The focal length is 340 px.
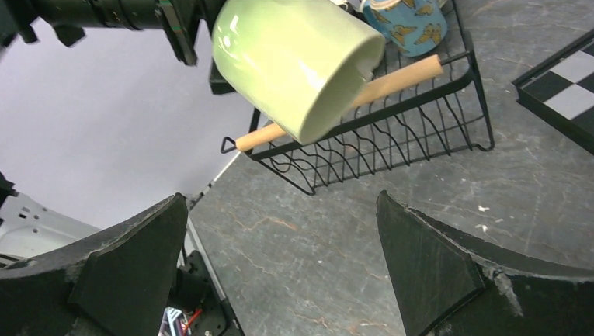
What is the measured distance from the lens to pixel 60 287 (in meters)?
0.064

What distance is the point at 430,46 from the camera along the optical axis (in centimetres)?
56.0

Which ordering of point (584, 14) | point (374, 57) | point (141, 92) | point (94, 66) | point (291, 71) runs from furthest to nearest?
point (141, 92), point (94, 66), point (584, 14), point (374, 57), point (291, 71)

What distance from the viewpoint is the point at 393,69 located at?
2.029ft

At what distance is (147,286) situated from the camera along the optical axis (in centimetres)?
10.5

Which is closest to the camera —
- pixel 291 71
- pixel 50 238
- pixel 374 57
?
pixel 291 71

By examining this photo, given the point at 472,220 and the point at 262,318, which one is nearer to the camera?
the point at 472,220

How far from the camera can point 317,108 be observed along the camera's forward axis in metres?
0.227

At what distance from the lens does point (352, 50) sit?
19.0 cm

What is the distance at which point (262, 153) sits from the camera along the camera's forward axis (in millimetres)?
463

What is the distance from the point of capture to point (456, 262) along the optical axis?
0.082m

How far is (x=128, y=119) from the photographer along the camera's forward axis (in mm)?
705

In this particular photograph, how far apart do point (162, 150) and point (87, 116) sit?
6.70 inches

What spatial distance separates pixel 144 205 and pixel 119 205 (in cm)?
5.8

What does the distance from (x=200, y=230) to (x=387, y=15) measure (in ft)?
1.787

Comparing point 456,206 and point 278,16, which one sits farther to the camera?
point 456,206

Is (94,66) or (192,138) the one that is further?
(192,138)

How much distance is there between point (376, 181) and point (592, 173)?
244mm

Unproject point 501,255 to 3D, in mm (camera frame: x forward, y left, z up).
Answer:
(82, -49, -21)

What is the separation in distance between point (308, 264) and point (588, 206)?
337 millimetres

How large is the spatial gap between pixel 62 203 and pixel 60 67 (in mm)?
296

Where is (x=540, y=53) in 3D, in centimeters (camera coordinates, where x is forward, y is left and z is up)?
(46.9, -33.4, 15.7)

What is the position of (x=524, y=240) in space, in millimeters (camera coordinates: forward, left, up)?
(365, -242, -78)
